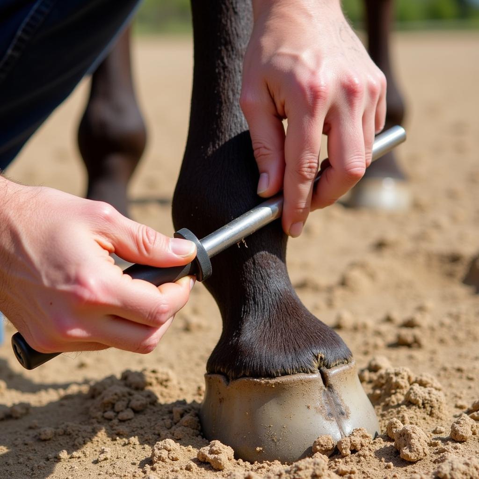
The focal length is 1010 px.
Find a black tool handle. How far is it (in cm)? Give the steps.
Pixel: (135, 272)
Edge pixels: (17, 359), (204, 250)
Size in the image = √((204 − 17)² + (359 − 250)²) = 216 px
True size ≈ 14.9 cm
Distance = focal length × true size ÷ size in the image = 1010 × 14.9 ÷ 216 = 69.7 cm
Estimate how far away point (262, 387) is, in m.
0.753
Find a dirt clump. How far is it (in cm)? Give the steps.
Pixel: (408, 440)
Edge pixels: (390, 421), (424, 457)
Size in the image = √((424 − 390)² + (457 − 421)²) = 50 px
True size ≈ 3.6 cm
Distance = focal length × true size ÷ size in the image = 1010 × 3.6 ÷ 50 = 72.7 cm
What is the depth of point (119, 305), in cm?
66.0
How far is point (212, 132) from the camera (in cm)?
84.3
